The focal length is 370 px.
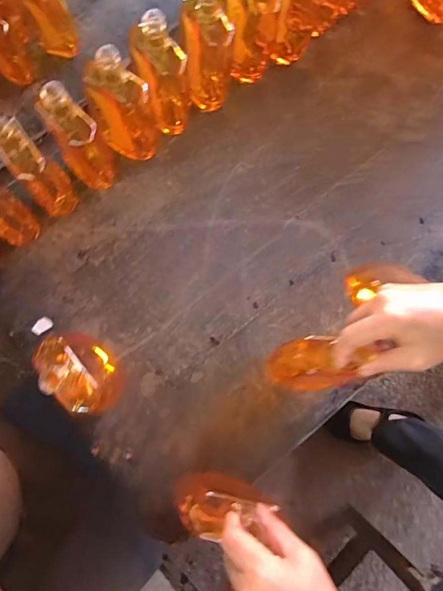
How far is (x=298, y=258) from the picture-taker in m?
0.60

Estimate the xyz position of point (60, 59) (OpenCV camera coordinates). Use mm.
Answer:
(-394, -577, 819)

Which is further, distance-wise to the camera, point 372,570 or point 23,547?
point 372,570

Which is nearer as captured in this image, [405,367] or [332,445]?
[405,367]

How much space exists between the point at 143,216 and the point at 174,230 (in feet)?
0.19

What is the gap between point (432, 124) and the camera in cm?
65.1

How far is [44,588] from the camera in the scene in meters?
0.77

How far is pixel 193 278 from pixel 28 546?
685 millimetres

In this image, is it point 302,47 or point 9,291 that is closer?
point 9,291

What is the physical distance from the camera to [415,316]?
1.084ft

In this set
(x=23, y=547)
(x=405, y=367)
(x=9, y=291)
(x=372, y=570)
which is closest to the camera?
(x=405, y=367)

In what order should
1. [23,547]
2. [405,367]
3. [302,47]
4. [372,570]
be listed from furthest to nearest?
[372,570] > [23,547] > [302,47] > [405,367]

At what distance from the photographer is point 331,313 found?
591 mm

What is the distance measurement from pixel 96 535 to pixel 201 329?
586 millimetres

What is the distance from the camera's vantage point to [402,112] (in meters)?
0.65

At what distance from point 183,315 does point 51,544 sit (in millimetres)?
621

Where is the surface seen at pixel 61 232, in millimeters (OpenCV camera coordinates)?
(-260, -104, 566)

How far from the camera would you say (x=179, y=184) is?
23.43 inches

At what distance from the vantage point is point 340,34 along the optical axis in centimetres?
65.4

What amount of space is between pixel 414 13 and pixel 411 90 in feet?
0.51

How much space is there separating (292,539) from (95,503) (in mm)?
656

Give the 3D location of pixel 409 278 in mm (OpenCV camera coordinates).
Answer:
(254, -28, 534)

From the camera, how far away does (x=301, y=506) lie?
0.85 m
